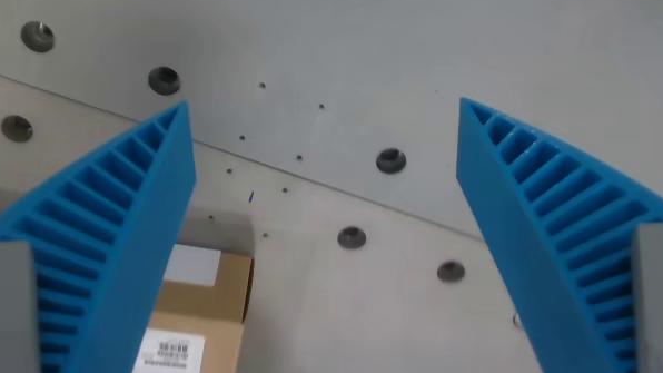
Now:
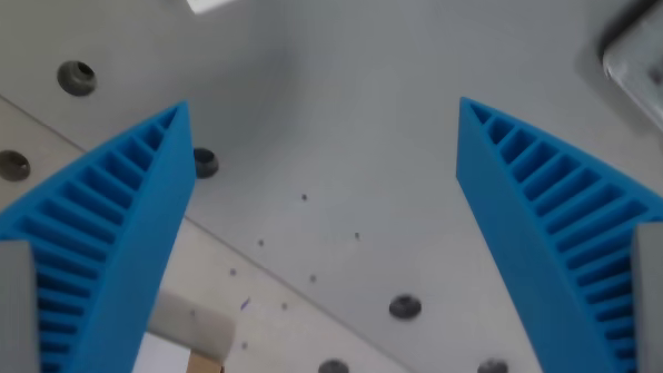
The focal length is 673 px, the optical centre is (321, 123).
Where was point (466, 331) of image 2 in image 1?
[454, 167]
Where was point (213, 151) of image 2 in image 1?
[174, 70]
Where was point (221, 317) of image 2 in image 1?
[236, 215]
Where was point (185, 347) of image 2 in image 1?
[214, 250]
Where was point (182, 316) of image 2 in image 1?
[204, 223]
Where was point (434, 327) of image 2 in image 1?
[424, 172]
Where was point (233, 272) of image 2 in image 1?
[229, 171]
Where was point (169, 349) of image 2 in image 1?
[200, 254]
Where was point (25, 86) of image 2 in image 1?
[1, 57]
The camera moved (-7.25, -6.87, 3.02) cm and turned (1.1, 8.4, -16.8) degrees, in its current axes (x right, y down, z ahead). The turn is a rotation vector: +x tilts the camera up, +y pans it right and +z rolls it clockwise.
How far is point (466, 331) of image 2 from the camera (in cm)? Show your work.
Match in image 1: (454, 167)
Lens distortion: small
Corrected for the turn = (454, 167) rotated by (-1.1, -8.4, 16.8) degrees = (335, 201)
Shift in x = 335 - 466 = -131 px
Pixels from centre = 335 - 321 = 14 px
Depth = (focal length * move right - pixels from centre * move ahead) / shift = (673 * (-7.25) - 14 * 3.02) / (-131) = (-4879.25 - 42.28) / (-131) = -4921.53 / (-131) = 37.6 cm
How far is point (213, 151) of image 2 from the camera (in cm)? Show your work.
Match in image 1: (174, 70)
Lens distortion: small
Corrected for the turn = (174, 70) rotated by (-1.1, -8.4, 16.8) degrees = (89, 24)
Shift in y = 24 - 151 = -127 px
Pixels from centre = 24 - 123 = -99 px
Depth = (focal length * move down - pixels from centre * move ahead) / shift = (673 * (-6.87) - (-99) * 3.02) / (-127) = (-4623.51 - (-298.98)) / (-127) = -4324.53 / (-127) = 34.1 cm
